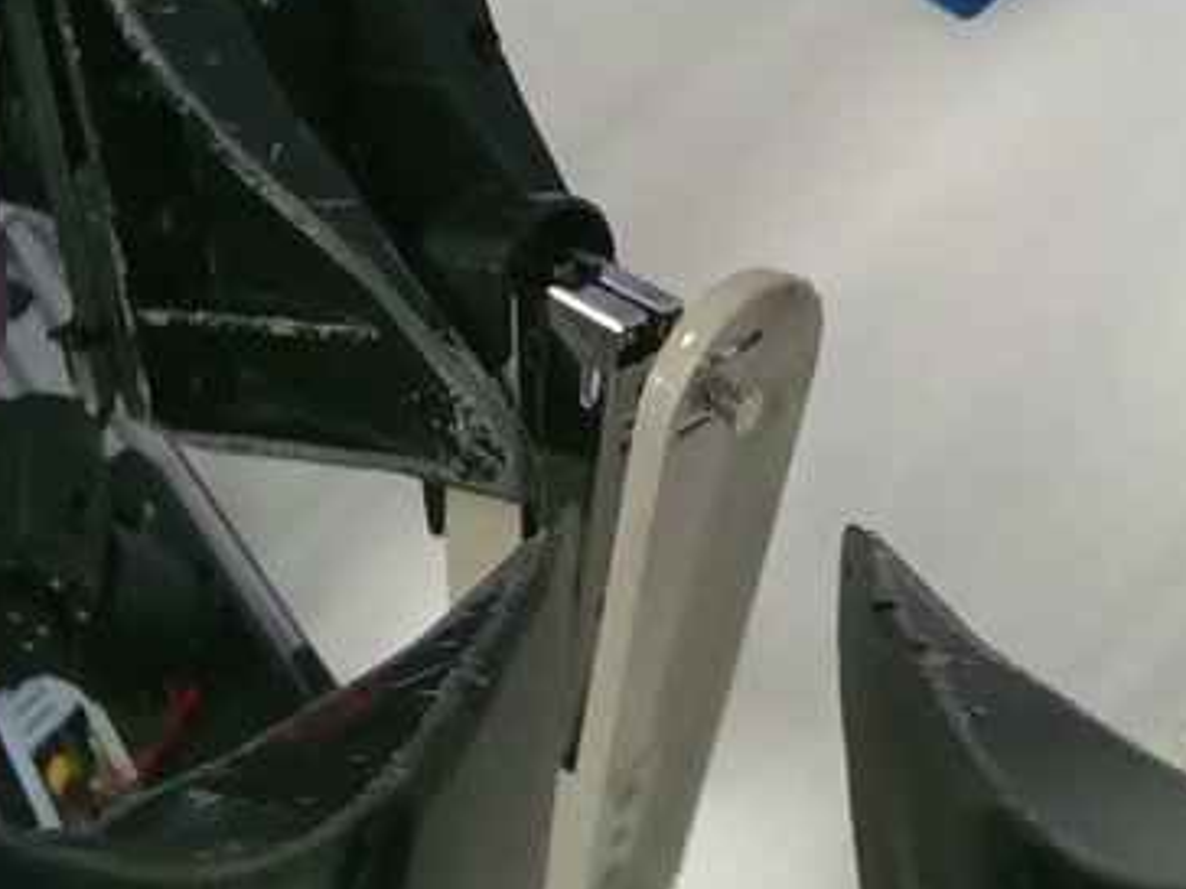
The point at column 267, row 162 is 0.298 m above the table.
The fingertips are 0.294 m off the table.
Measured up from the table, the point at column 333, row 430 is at 0.263 m.
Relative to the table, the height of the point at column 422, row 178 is 0.259 m.
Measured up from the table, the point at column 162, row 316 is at 0.280 m.
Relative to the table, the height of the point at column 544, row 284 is 0.278 m.
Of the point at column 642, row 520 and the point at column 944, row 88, the point at column 642, row 520 is higher.
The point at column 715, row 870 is 0.000 m above the table.
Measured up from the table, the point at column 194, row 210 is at 0.287 m.
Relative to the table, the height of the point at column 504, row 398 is 0.271 m.
